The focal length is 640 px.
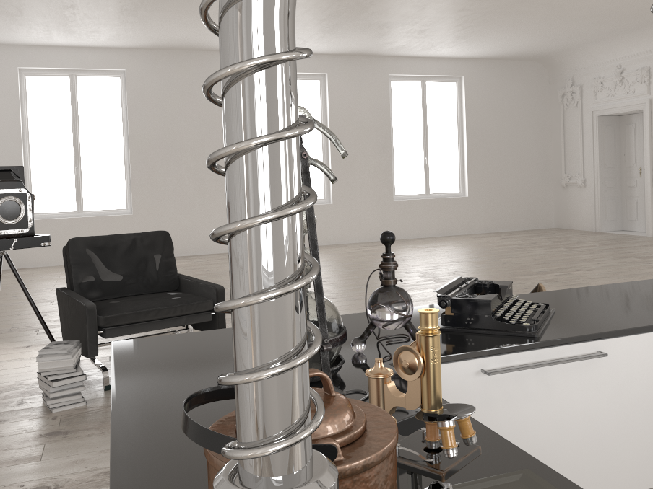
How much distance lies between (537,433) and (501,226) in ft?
42.3

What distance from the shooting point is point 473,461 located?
1017 mm

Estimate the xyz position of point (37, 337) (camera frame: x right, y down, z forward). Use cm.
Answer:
(-262, 83, 594)

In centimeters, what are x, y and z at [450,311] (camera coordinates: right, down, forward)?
(36, 19, 185)

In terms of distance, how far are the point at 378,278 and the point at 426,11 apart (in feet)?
13.8

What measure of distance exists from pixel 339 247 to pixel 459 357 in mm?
10808

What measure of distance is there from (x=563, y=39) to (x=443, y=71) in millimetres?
2546

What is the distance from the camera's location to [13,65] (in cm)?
1083

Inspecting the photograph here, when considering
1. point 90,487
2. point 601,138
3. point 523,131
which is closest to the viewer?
point 90,487

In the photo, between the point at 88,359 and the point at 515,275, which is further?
the point at 515,275

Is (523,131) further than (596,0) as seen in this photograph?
Yes

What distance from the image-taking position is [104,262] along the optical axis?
4.94 meters

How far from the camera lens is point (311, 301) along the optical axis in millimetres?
1432

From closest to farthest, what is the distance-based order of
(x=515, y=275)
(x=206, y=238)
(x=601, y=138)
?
(x=515, y=275) → (x=206, y=238) → (x=601, y=138)

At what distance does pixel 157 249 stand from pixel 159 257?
7 centimetres

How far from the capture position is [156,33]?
10281 millimetres

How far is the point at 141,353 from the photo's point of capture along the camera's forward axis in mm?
1752

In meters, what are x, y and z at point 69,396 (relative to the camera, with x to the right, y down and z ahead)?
(-1.56, 0.92, 3.99)

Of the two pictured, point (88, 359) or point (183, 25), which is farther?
point (183, 25)

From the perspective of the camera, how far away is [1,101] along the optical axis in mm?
10829

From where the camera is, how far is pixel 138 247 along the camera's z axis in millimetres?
5127

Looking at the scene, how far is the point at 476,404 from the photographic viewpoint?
1.64m

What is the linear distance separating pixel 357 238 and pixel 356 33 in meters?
4.20
